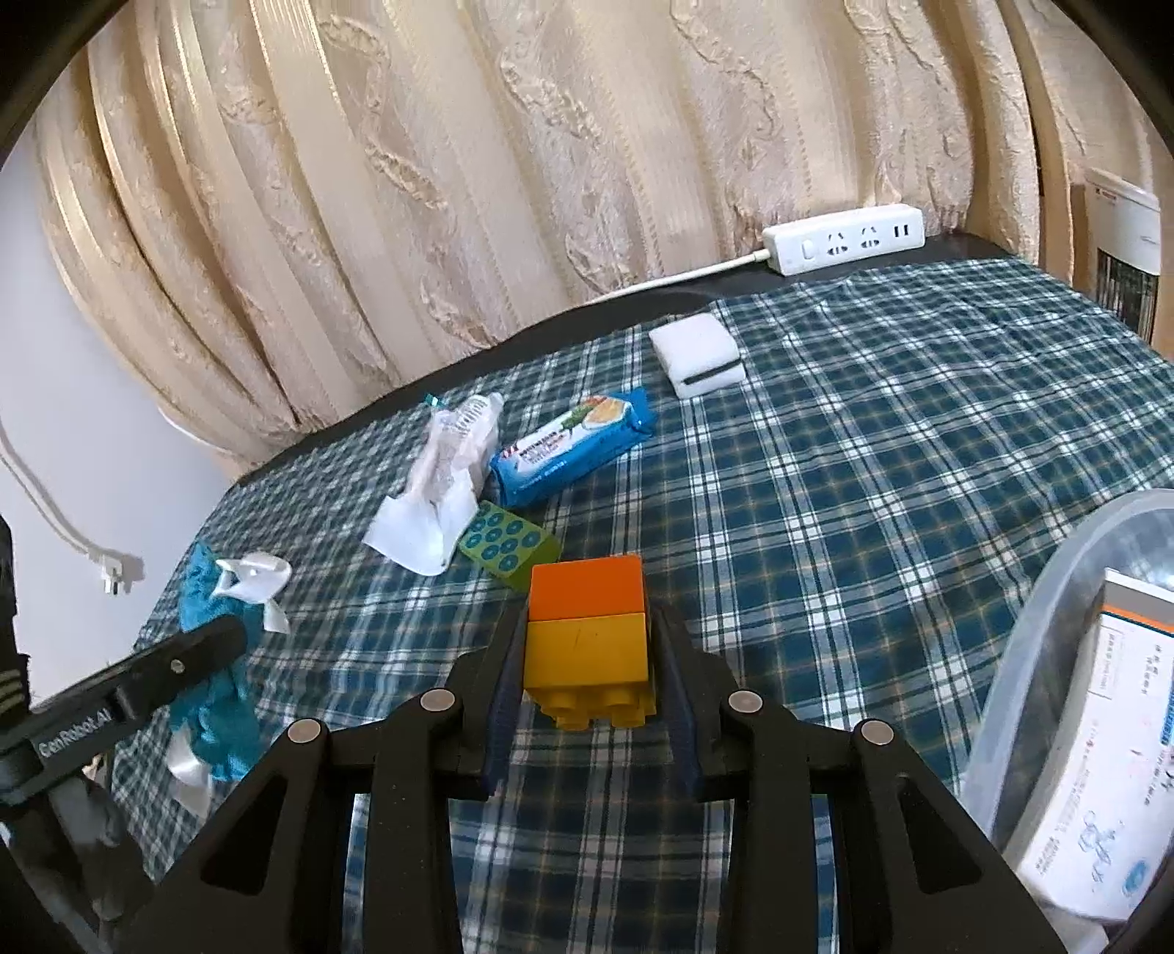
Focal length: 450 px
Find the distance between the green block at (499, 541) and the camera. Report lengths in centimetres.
About 21 centimetres.
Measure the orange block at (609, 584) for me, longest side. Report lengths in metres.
About 0.03 metres.
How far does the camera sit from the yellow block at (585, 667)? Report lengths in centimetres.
About 10 centimetres.
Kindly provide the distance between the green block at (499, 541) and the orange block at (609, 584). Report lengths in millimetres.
About 114 millimetres.
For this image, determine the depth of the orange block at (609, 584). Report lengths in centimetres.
About 11 centimetres.
